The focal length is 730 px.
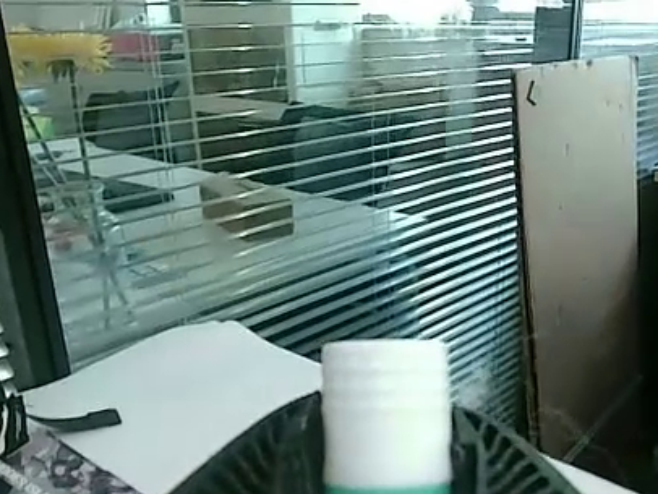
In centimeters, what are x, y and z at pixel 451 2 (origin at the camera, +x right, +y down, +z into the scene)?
(18.4, -36.5, 111.2)

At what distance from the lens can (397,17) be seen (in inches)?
40.75

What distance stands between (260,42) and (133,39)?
0.16m

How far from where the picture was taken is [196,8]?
817 mm

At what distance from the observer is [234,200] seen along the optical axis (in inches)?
34.99

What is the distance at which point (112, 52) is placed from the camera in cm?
76.2

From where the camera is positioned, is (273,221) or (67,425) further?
(273,221)

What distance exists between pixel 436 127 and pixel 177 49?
1.520 feet

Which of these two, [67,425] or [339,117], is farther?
[339,117]

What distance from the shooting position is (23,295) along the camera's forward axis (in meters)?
0.70

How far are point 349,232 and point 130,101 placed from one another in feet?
1.19

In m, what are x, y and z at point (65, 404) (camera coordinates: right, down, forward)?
(-0.224, 0.136, 0.648)

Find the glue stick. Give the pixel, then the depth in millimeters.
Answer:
(384, 472), 116 millimeters

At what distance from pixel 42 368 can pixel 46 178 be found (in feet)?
0.58

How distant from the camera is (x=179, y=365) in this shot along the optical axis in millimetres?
702

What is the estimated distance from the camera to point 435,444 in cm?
11.8

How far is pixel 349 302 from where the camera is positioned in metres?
1.05
